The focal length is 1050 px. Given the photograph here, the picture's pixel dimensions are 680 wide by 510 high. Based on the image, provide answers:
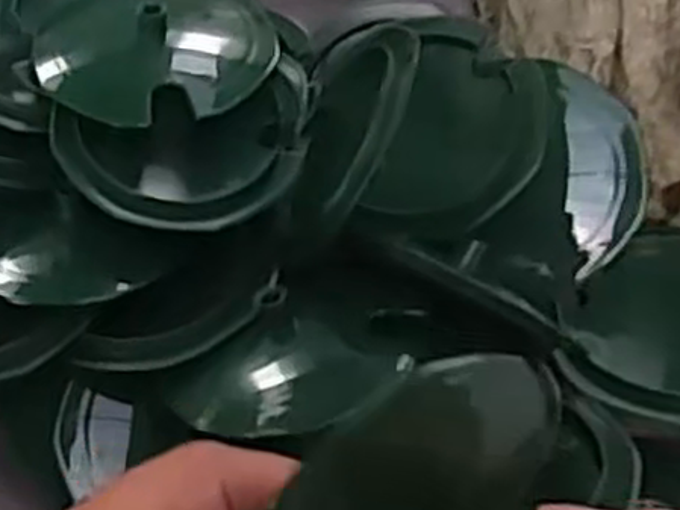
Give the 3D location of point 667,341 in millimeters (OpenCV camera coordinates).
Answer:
(91, 24, 348)

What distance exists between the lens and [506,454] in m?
0.250

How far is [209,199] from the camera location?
0.312 m

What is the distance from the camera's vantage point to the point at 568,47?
0.370 m

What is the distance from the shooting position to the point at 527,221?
395 mm

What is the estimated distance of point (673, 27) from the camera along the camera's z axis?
0.360 meters

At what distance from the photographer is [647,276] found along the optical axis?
1.163ft

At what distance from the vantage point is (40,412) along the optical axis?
0.326 meters

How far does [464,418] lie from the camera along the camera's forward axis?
248 millimetres

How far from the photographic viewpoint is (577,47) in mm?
370
